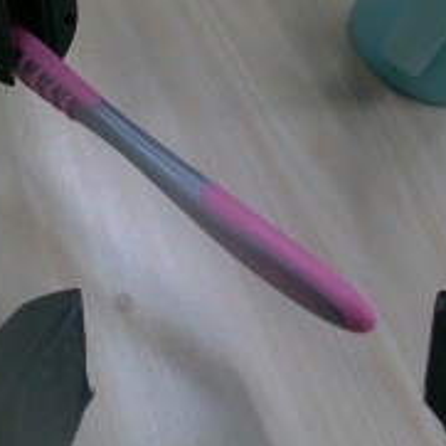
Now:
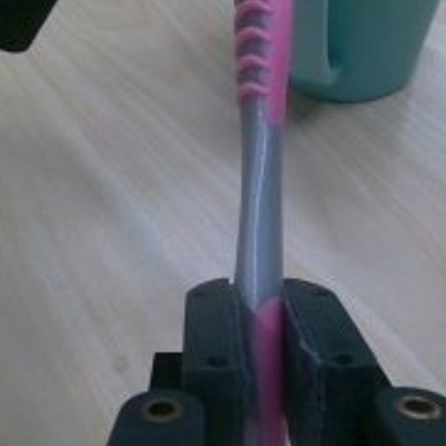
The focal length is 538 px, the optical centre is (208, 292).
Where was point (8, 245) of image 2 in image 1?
[17, 120]
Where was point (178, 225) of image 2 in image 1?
[215, 167]
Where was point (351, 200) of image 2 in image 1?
[391, 203]
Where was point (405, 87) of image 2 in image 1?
out of view
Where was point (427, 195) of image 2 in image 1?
out of view
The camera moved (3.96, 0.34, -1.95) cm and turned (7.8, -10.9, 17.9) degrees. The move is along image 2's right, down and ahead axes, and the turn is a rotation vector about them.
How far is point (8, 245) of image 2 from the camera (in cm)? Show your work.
Match in image 1: (17, 120)
Lens distortion: small
With the camera's turn undone = (17, 120) rotated by (-7.8, 10.9, -17.9) degrees = (100, 250)
Shift in x = 100 - 8 = 92 px
Pixels from centre = 100 - 208 = -108 px
Depth = (focal length * move right - pixels from centre * move ahead) / shift = (538 * 3.96 - (-108) * (-1.95)) / 92 = (2130.48 - 210.6) / 92 = 1919.88 / 92 = 20.9 cm
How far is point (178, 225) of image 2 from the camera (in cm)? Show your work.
Match in image 1: (215, 167)
Lens distortion: small
With the camera's turn undone = (215, 167) rotated by (-7.8, 10.9, -17.9) degrees = (288, 228)
Shift in x = 288 - 178 = 110 px
Pixels from centre = 288 - 208 = 80 px
Depth = (focal length * move right - pixels from centre * move ahead) / shift = (538 * 3.96 - 80 * (-1.95)) / 110 = (2130.48 - (-156)) / 110 = 2286.48 / 110 = 20.8 cm
